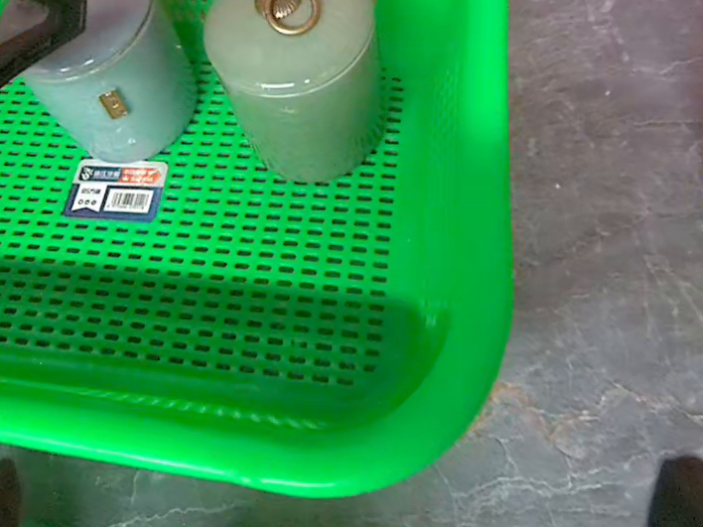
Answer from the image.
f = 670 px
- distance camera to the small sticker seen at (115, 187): 36.8 cm.
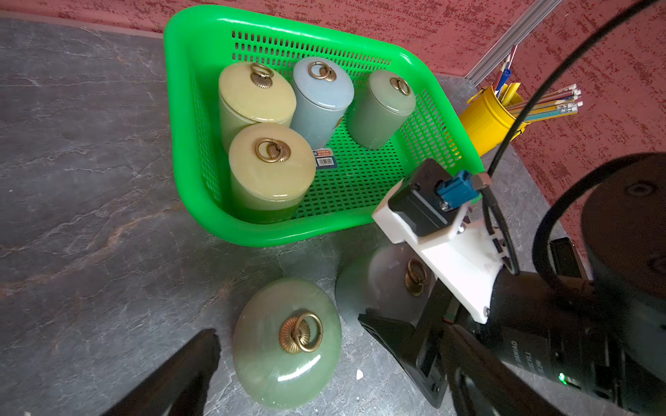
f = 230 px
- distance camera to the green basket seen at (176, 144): 18.2 cm.
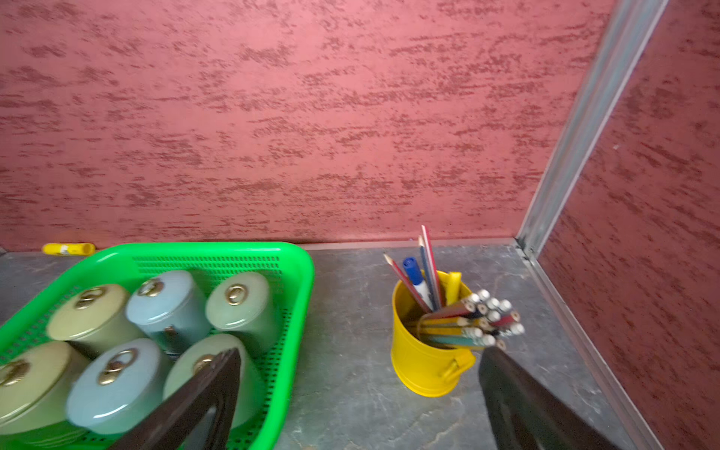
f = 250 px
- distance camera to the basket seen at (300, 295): 32.0 cm.
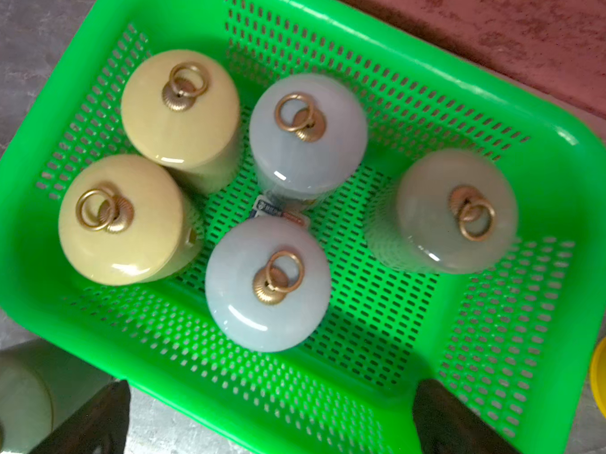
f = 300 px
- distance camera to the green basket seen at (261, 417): 17.5 cm.
